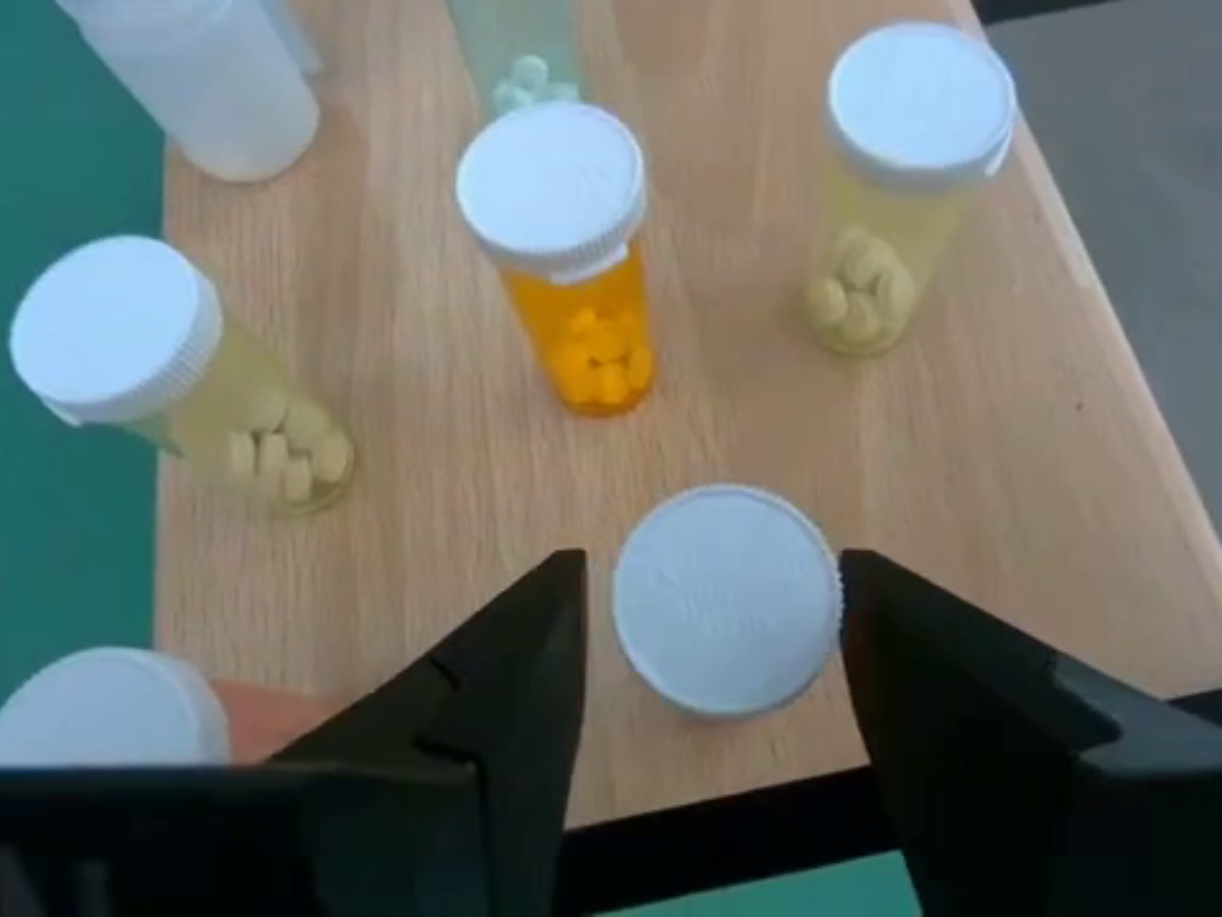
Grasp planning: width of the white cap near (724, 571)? 2.6 centimetres.
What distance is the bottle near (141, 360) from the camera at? 11.0 centimetres.
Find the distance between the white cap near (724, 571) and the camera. 9.8 centimetres.
